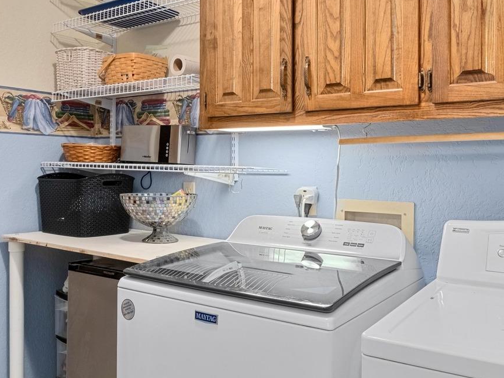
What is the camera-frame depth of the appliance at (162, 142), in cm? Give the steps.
Edges: (121, 143), (195, 144)
Actual size parallel to the image plane ~ 32.0 cm
Size in the image = sqrt((195 - 121)**2 + (144 - 143)**2) = 74 px
Focal length ~ 500 px
Depth = focal length * actual size / size in the image = 500 * 32.0 / 74 = 216.2 cm
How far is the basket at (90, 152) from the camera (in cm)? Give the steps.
Edges: (62, 152), (120, 154)
Actual size parallel to the image plane ~ 28.2 cm
Size in the image = sqrt((120 - 62)**2 + (154 - 152)**2) = 58 px
Depth = focal length * actual size / size in the image = 500 * 28.2 / 58 = 243.1 cm
